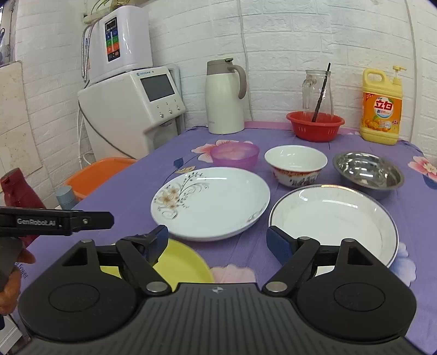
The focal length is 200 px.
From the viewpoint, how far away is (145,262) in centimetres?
6.9

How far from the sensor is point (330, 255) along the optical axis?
3.06 inches

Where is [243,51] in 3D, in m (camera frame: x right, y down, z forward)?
(0.094, -0.460, 0.641)

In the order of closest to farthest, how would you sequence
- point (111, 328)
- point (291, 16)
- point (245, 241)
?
point (111, 328), point (245, 241), point (291, 16)

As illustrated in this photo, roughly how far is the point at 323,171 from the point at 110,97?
75.3cm

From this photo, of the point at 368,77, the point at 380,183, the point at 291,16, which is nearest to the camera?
the point at 380,183

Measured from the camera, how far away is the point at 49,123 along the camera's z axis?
0.69m

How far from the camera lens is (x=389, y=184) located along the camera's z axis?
268mm

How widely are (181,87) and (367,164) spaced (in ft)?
2.47

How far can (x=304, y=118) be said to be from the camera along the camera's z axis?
0.56 m

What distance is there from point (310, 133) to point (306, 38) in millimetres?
357

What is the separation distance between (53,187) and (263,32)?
1124 millimetres

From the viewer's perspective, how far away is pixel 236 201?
1.051ft

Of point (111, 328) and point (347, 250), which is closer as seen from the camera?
point (111, 328)

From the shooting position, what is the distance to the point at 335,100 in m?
0.60

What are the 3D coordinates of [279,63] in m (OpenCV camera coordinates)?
(0.214, -0.403, 0.617)

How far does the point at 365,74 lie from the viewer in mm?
444

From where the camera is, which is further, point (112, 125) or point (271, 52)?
point (112, 125)

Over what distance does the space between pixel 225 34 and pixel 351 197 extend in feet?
2.29

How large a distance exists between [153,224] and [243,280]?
0.17 metres

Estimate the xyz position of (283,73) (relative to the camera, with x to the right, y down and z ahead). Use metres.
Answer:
(0.231, -0.371, 0.628)

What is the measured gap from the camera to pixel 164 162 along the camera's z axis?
51.3 centimetres

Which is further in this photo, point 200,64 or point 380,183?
point 200,64
